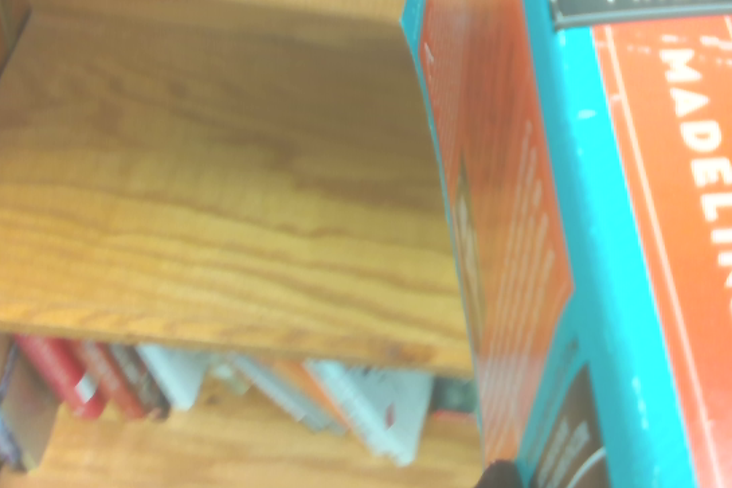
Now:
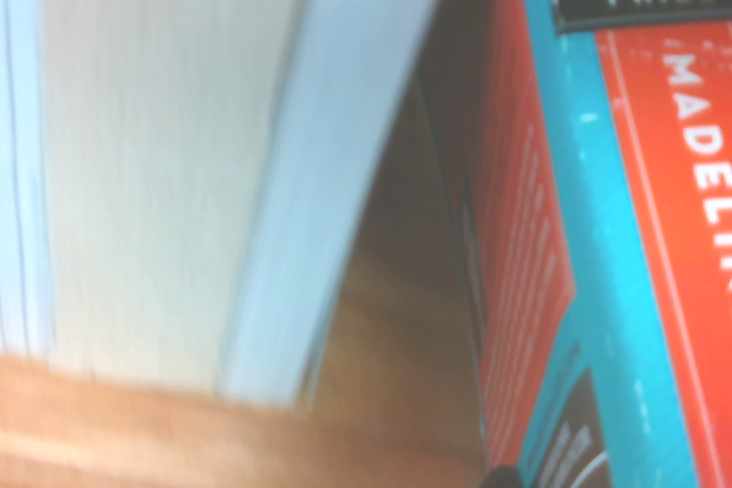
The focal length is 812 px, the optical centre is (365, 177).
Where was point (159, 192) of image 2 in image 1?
out of view
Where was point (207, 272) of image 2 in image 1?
out of view
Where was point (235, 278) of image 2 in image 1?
out of view
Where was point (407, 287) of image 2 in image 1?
out of view
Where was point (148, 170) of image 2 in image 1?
out of view
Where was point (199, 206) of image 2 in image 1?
out of view
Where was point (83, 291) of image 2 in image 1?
out of view
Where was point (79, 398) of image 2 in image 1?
out of view
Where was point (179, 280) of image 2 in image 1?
out of view
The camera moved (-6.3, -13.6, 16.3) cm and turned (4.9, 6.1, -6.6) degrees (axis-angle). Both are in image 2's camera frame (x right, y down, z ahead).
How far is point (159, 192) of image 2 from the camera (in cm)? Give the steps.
In image 1: out of view, so can't triangulate
Estimated depth ≈ 14.0 cm
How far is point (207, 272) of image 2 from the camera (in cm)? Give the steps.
In image 1: out of view, so can't triangulate
Estimated depth ≈ 15.5 cm
